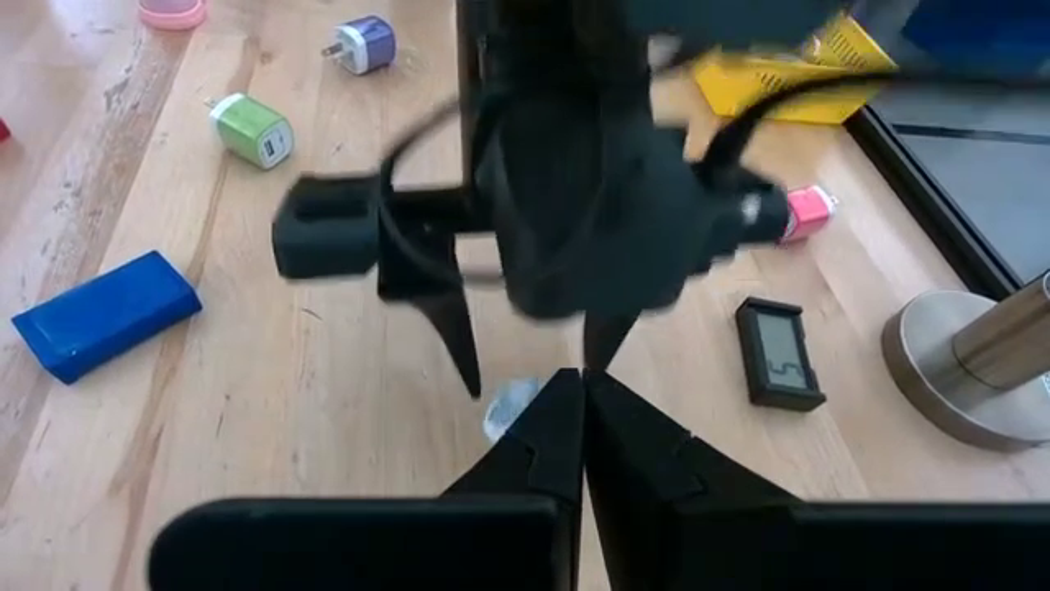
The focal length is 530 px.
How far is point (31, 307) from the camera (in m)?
0.229
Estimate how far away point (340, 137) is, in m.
0.352
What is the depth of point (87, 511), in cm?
20.3
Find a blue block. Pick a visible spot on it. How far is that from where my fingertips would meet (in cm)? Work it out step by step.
Where the fingertips would meet: pixel (579, 388), depth ≈ 10.9 cm
Blue block: pixel (110, 312), depth ≈ 23.5 cm
Ahead = object depth - fingertip depth = 23.5 - 10.9 = 12.6 cm
Right of the fingertips ≈ -19.7 cm
Down from the fingertips ≈ -1.2 cm
Straight-line distance = √(ahead² + right² + down²) = √(12.6² + (-19.7)² + (-1.2)²) = 23.4 cm
